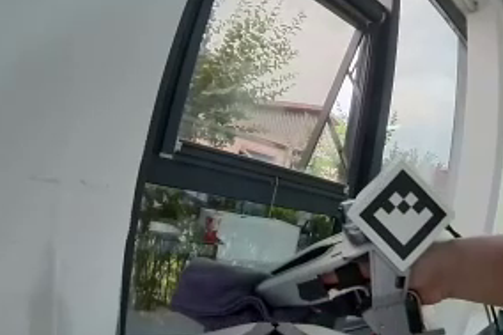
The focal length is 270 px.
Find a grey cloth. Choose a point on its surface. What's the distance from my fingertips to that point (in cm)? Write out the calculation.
Where the fingertips would meet: pixel (290, 321), depth ~ 11.0 cm
Grey cloth: pixel (213, 293), depth ~ 25.4 cm
Forward = object depth - fingertip depth = 25.4 - 11.0 = 14.4 cm
Right of the fingertips ~ -6.7 cm
Down from the fingertips ~ 4.2 cm
Total distance = sqrt(forward**2 + right**2 + down**2) = sqrt(14.4**2 + (-6.7)**2 + 4.2**2) = 16.4 cm
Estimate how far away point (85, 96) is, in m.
0.321
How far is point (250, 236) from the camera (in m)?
0.928
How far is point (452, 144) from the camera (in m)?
1.632
